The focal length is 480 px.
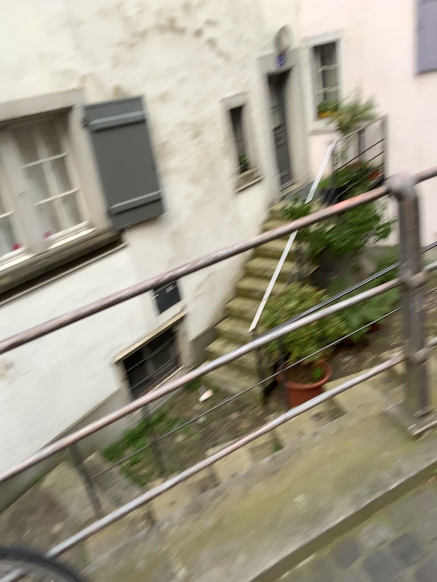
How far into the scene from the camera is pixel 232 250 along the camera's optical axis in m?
1.39

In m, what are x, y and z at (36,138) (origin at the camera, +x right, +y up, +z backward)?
(-1.67, 1.37, -4.39)

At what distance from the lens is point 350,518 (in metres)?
1.62

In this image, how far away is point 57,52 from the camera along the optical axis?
418 cm

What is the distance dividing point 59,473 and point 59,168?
2.88m

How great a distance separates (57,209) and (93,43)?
1578 mm

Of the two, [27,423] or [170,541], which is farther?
[27,423]

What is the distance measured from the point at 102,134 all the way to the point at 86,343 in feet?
6.70

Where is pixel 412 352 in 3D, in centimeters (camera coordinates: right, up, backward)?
(69, -23, -172)

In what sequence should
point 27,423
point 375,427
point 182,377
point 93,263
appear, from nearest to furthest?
point 182,377 → point 375,427 → point 27,423 → point 93,263

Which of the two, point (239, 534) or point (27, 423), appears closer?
point (239, 534)

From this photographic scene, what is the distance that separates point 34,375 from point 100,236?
1.43 meters

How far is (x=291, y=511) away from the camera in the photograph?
1640 mm

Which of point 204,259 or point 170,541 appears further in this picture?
point 170,541

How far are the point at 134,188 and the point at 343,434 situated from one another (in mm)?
3737

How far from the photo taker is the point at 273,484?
176 cm

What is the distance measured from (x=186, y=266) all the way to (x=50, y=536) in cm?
346

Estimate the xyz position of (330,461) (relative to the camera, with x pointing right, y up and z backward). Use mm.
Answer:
(411, -639, -1790)

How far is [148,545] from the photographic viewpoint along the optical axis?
1.63 meters

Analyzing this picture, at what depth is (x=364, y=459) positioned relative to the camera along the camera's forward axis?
1.76 metres

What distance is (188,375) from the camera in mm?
1415

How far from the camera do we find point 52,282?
4477 mm

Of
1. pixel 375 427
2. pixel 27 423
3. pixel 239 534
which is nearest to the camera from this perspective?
pixel 239 534
